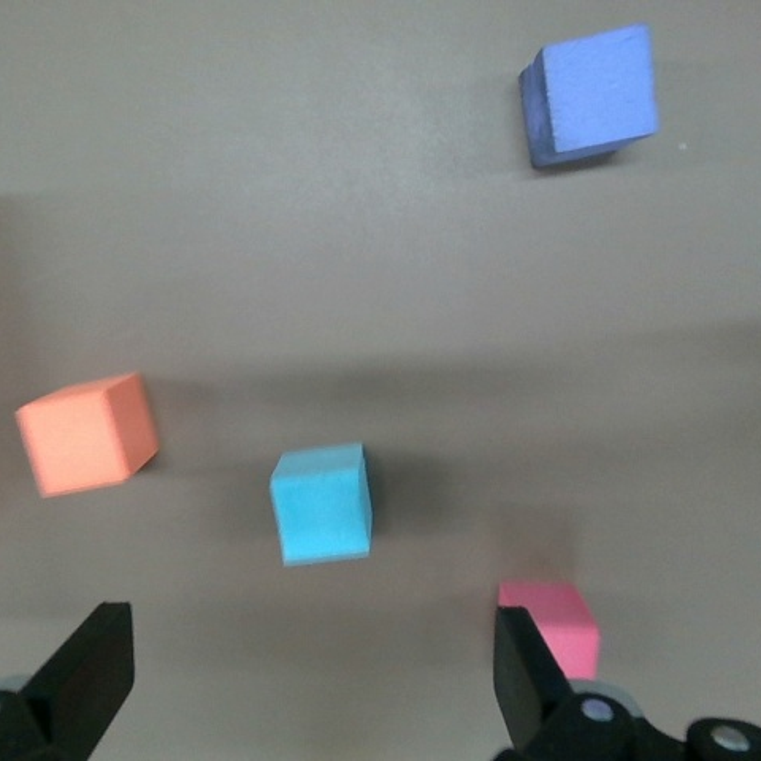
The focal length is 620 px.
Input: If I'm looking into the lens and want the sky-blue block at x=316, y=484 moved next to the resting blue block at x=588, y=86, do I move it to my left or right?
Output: left
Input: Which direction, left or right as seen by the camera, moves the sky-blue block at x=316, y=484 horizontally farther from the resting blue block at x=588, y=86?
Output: left
